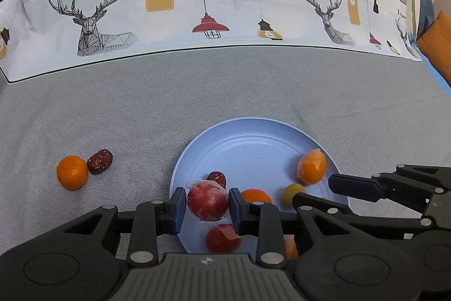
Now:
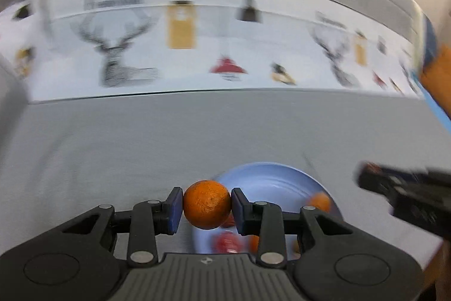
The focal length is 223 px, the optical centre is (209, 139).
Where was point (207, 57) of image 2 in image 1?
[187, 16]
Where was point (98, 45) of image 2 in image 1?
[73, 17]
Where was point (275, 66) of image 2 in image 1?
[260, 23]
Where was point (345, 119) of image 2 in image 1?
[339, 75]
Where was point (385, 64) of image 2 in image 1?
[380, 25]
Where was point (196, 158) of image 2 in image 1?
[174, 118]
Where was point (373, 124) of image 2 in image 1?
[369, 82]
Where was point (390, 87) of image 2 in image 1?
[386, 47]
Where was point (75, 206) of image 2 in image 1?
[49, 180]
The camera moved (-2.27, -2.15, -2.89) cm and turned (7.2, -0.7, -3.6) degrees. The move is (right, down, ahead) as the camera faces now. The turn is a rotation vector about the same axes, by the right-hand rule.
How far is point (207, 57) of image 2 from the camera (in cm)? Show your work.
Same point in image 1: (187, 16)
Lens distortion: too large to triangulate
Depth by eye ≈ 48.1 cm
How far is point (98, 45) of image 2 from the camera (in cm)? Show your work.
Same point in image 1: (73, 17)
Lens distortion: too large to triangulate
Depth by eye ≈ 42.1 cm
